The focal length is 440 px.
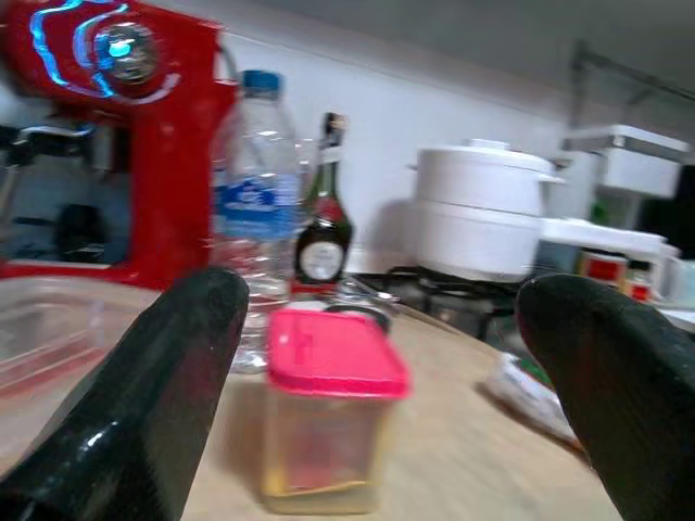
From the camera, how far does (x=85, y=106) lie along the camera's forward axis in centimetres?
38.6

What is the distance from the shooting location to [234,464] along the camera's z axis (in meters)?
0.219

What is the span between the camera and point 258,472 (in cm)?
21.6

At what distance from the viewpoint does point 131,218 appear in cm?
40.9

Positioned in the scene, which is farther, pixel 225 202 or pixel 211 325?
pixel 225 202

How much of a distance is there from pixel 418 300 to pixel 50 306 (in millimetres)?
409

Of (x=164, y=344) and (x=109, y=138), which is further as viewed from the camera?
(x=109, y=138)

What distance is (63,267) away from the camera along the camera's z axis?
396 millimetres

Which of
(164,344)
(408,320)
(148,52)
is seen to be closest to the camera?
(164,344)

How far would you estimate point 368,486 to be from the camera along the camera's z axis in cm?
20.6

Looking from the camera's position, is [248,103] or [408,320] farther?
[408,320]

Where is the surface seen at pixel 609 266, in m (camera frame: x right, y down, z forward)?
(0.423, 0.022, 0.705)

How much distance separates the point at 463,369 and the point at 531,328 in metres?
0.298

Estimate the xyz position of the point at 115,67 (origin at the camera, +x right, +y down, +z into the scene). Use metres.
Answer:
(-0.192, -0.155, 0.370)

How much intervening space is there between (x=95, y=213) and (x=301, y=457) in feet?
1.466

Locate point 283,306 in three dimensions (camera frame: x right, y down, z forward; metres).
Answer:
(-0.046, 0.040, 0.330)

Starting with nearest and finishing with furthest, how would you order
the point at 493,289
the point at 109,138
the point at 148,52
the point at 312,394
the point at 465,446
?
the point at 312,394 → the point at 465,446 → the point at 148,52 → the point at 109,138 → the point at 493,289

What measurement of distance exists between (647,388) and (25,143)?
0.475m

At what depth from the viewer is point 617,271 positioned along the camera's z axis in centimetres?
70.7

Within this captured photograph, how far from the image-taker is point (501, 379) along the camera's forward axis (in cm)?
32.4

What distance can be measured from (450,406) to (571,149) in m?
0.771

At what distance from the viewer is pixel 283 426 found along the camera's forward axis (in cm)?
18.9

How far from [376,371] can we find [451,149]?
441mm
